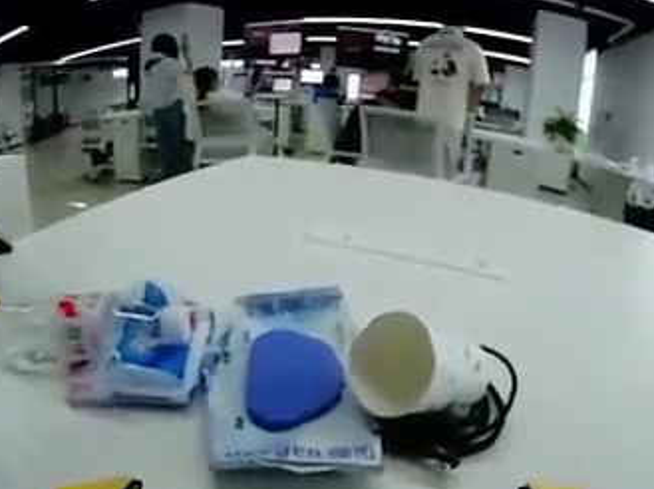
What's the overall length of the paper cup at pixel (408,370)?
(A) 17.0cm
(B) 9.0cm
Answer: B
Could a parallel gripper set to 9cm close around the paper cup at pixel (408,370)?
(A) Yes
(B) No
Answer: A
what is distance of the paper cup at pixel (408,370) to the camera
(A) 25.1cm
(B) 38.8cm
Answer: A
